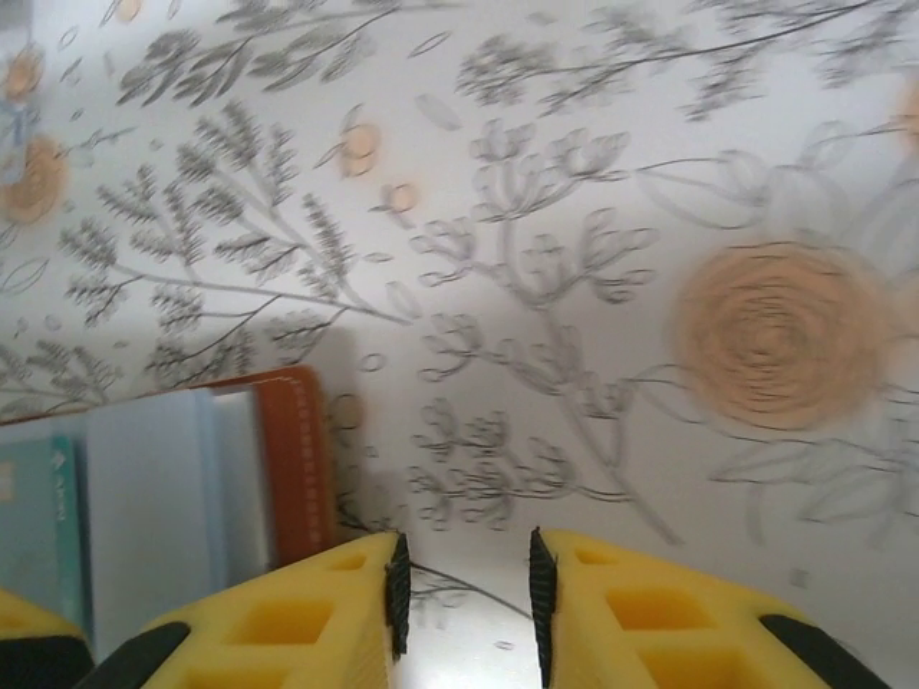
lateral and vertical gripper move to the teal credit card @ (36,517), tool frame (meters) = left by 0.106 / down by 0.025
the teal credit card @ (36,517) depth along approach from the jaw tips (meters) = 0.037
